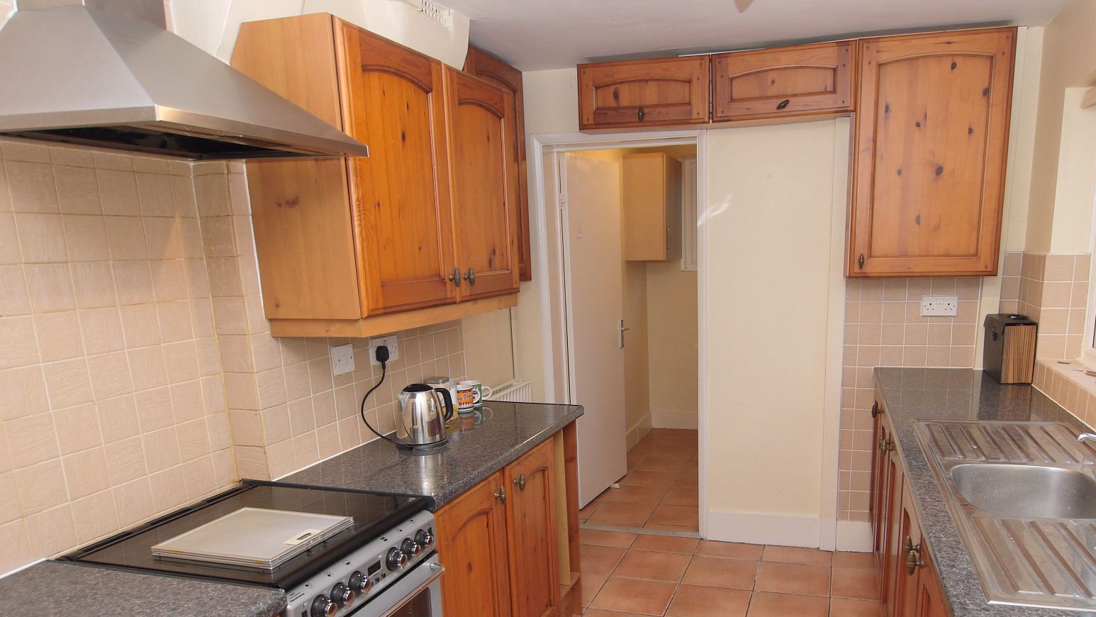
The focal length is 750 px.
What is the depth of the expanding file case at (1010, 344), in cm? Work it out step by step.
Edge pixels: (1010, 313), (1010, 384)
Actual size: about 29.7 cm
Size in the image = 384 - 313 = 71 px
Distance = focal length * actual size / size in the image = 750 * 29.7 / 71 = 313.7 cm
